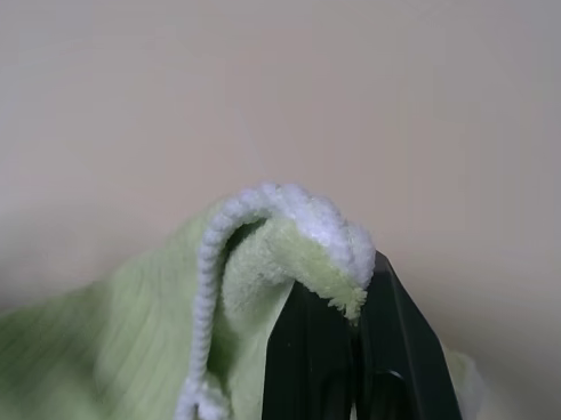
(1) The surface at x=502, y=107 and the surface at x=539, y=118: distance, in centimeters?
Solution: Approx. 2.8 centimeters.
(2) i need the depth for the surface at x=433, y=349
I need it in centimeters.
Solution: Approx. 8.6 centimeters.
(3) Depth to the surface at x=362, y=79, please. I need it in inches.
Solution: Approx. 14.8 inches.
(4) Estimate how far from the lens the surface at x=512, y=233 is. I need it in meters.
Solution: Approx. 0.304 meters.
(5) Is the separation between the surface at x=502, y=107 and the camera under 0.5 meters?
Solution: Yes.
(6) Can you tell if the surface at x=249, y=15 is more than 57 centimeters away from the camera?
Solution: No.
